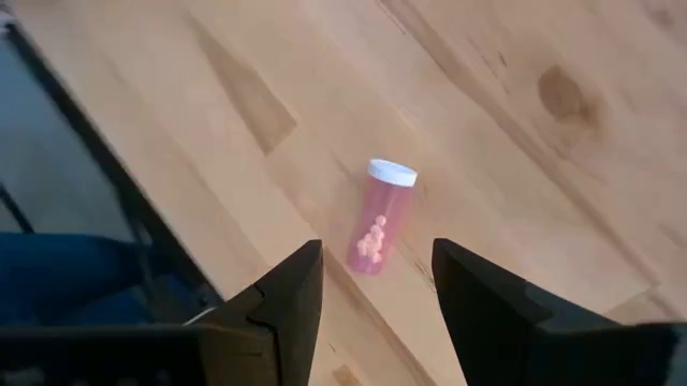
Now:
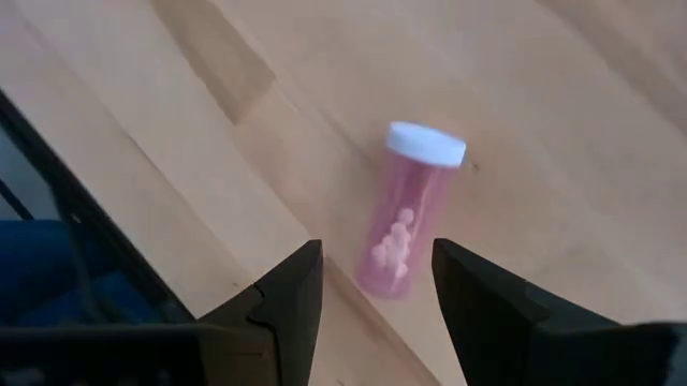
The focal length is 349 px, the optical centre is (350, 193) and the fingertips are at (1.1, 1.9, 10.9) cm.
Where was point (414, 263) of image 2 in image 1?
[384, 252]
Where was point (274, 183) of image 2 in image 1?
[292, 197]
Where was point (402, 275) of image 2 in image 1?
[376, 261]
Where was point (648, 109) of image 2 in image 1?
[527, 160]
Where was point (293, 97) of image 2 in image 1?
[308, 138]
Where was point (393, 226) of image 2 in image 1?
[371, 227]
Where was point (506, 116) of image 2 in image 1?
[443, 157]
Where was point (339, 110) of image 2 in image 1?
[338, 149]
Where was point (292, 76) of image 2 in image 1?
[307, 124]
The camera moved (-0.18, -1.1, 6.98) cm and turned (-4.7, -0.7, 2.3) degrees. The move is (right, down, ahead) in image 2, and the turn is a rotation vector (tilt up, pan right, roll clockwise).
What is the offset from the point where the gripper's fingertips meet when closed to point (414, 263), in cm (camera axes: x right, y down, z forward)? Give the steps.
Match in image 1: (384, 252)
Lens distortion: small
With the camera's turn undone = (384, 252) rotated by (4.7, 0.7, -2.3) degrees = (390, 221)
Disparity in y = 221 - 263 = -42 px
Pixels from centre = 221 - 193 = 28 px
Depth = (focal length * move down - pixels from centre * move ahead) / disparity = (349 * (-1.1) - 28 * 6.98) / (-42) = (-383.9 - 195.44) / (-42) = -579.34 / (-42) = 13.8 cm
Right of the camera = (x - centre x) * depth / focal length = (414 - 350) * 13.8 / 349 = 2.5 cm
Down from the camera = (y - centre y) * depth / focal length = (263 - 193) * 13.8 / 349 = 2.8 cm
Offset = (right, down, depth) - fingertips = (2.5, 2.8, 13.8) - (1.1, 1.9, 10.9) = (1.4, 0.9, 2.9) cm
Between the fingers? no
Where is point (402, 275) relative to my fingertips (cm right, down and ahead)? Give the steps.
Match in image 1: (376, 261)
Lens distortion: small
With the camera's turn undone = (376, 261) rotated by (4.7, 0.7, -2.3) degrees = (382, 231)
Disparity in y = 231 - 275 = -44 px
Pixels from centre = 231 - 193 = 38 px
Depth = (focal length * move down - pixels from centre * move ahead) / disparity = (349 * (-1.1) - 38 * 6.98) / (-44) = (-383.9 - 265.24) / (-44) = -649.14 / (-44) = 14.8 cm
Right of the camera = (x - centre x) * depth / focal length = (402 - 350) * 14.8 / 349 = 2.2 cm
Down from the camera = (y - centre y) * depth / focal length = (275 - 193) * 14.8 / 349 = 3.5 cm
Offset = (right, down, depth) - fingertips = (2.2, 3.5, 14.8) - (1.1, 1.9, 10.9) = (1.1, 1.6, 3.9) cm
Between the fingers? no
